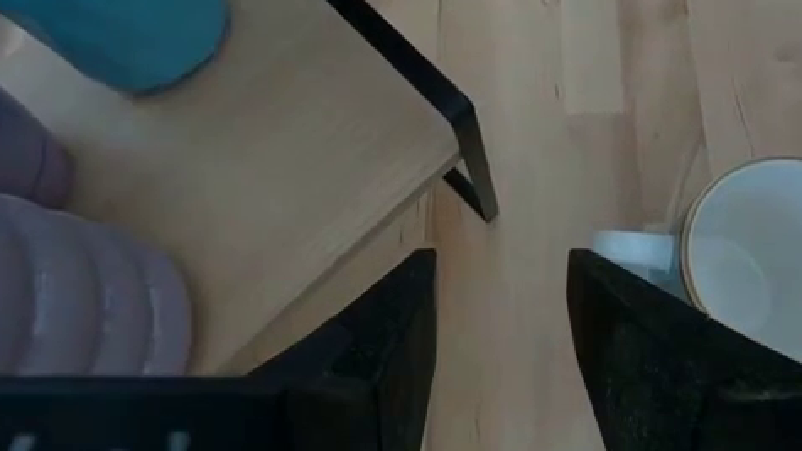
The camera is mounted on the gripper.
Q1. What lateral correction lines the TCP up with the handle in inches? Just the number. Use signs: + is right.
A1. 2.8

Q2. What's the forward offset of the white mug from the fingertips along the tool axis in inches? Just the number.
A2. 5.5

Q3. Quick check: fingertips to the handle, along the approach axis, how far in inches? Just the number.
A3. 5.3

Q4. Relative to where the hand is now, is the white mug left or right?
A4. right

